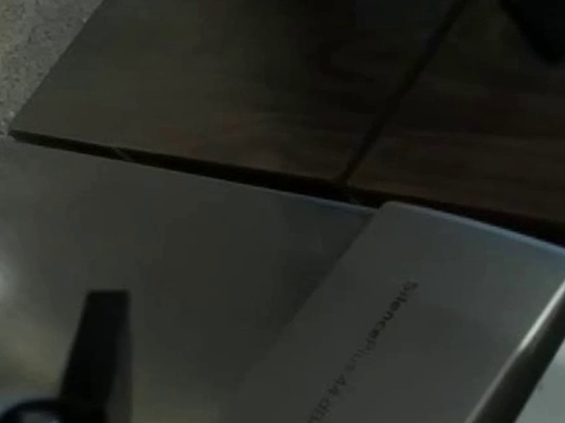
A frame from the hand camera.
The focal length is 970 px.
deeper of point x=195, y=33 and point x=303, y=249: point x=195, y=33
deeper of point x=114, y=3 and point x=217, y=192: point x=114, y=3
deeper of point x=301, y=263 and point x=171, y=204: point x=171, y=204
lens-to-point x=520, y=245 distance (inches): 12.6
